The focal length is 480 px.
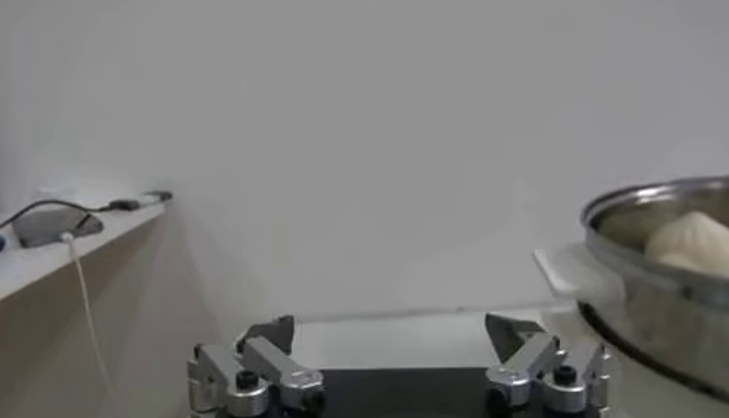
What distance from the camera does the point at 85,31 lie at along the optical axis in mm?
675

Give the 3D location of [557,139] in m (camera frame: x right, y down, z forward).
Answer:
(0.266, -0.096, 0.657)

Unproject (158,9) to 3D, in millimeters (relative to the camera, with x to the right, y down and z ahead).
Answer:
(-285, -275, 660)

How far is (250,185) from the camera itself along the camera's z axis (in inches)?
27.84

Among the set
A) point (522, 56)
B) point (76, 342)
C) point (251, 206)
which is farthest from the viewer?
point (76, 342)

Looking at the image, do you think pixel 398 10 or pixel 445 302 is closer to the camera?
pixel 398 10

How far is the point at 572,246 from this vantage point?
37.8 centimetres

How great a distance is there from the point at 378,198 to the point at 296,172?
124mm

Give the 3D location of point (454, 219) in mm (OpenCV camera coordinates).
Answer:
(130, 15, 696)

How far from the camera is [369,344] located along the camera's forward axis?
65.5cm

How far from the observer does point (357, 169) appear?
2.261ft

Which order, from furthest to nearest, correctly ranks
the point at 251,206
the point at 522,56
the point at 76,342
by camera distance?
1. the point at 76,342
2. the point at 251,206
3. the point at 522,56

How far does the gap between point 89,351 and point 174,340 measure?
14.9cm

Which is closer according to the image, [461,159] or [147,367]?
[461,159]

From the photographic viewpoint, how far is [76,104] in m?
0.700

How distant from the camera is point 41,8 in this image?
672 mm

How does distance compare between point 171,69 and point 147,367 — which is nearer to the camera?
point 171,69

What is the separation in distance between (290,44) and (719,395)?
59.4cm

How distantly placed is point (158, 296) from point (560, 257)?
0.628 metres

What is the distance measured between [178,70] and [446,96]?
1.243 feet

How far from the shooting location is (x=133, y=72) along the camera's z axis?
68.3cm

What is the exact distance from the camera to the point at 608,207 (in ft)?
1.403

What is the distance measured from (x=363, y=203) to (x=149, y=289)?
371 mm
